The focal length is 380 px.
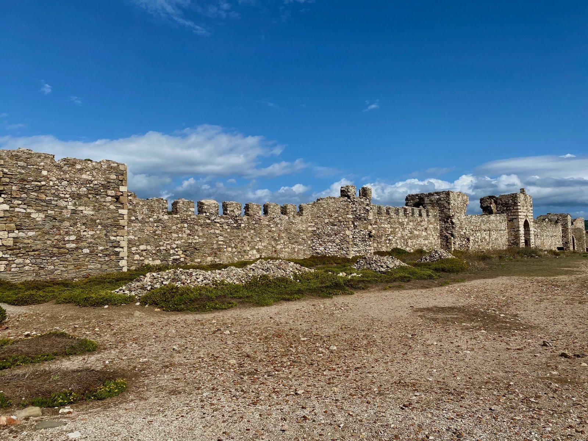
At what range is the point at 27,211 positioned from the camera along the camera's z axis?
1605cm

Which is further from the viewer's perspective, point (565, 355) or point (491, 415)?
point (565, 355)

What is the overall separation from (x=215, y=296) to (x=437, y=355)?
8.26m

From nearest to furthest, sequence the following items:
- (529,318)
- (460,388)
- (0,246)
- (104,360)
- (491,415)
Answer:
(491,415), (460,388), (104,360), (529,318), (0,246)

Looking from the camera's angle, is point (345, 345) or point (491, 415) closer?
point (491, 415)

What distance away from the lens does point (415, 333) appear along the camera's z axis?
9.72 meters

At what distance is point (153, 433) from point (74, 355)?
13.6 feet

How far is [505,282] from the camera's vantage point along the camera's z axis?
60.8 feet

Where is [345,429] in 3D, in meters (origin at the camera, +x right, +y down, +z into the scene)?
(0.67, 2.75, 4.97)

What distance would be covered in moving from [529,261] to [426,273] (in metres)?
13.3

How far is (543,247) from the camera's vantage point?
44.5 m

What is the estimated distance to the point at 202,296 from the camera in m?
13.6

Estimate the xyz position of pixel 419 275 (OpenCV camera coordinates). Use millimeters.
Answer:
(6658, 2904, 20141)

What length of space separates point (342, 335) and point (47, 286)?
1247 centimetres

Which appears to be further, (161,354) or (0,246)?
(0,246)

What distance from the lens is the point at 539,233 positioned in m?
44.5

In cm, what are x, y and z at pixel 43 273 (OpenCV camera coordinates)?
(-1075, 230, 1627)

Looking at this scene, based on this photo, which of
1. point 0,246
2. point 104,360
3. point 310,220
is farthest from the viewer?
point 310,220

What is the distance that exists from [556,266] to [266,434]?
26.5 metres

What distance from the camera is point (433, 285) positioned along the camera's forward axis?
18109mm

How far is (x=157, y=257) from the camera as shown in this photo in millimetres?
20594

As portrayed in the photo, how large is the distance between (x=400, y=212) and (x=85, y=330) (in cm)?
2734

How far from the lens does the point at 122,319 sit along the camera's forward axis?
11.2 metres
